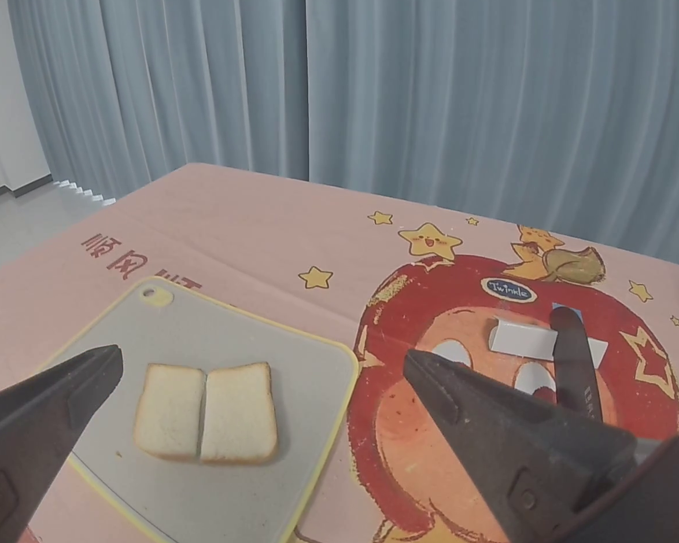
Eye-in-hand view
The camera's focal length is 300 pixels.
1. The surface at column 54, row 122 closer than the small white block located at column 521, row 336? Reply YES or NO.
NO
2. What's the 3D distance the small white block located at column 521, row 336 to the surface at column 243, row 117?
111.5cm
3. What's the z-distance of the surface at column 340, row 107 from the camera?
87.9cm
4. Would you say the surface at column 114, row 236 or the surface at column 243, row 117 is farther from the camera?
the surface at column 243, row 117
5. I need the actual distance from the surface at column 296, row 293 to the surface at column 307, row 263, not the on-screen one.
5.0cm
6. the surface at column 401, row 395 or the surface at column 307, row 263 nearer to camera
the surface at column 401, row 395
